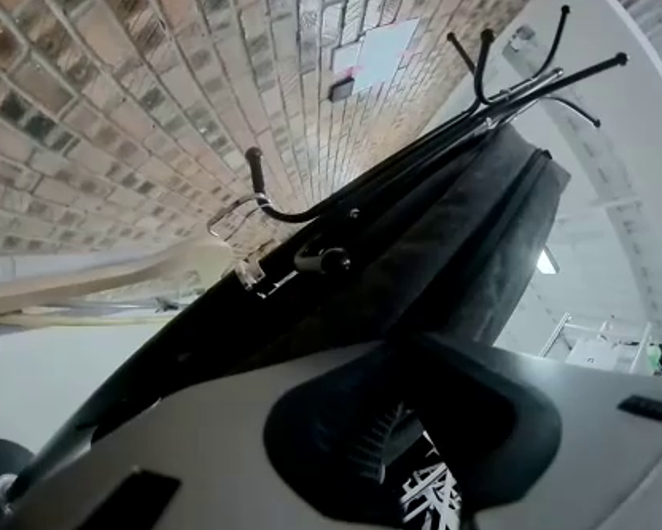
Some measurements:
point x=301, y=105 camera distance: 668 mm
point x=242, y=269 depth estimate: 236 mm
measured depth of point x=562, y=306: 2194 mm
point x=581, y=94 depth value: 696 mm
